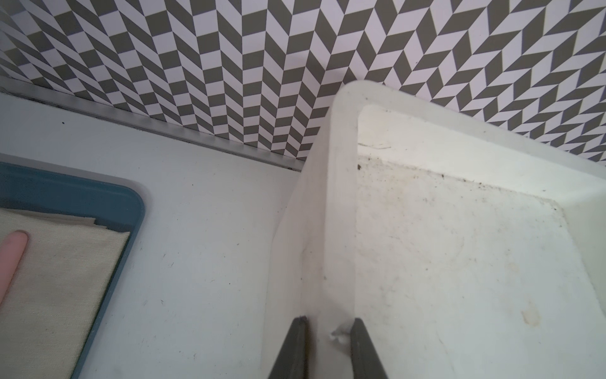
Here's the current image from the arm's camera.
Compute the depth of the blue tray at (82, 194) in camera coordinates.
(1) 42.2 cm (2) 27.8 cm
2
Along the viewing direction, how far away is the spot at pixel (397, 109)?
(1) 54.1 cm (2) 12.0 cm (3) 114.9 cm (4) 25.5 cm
2
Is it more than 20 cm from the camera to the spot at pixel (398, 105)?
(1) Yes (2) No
2
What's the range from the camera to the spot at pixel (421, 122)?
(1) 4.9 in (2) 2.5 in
1
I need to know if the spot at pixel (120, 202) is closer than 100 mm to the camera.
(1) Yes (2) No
2
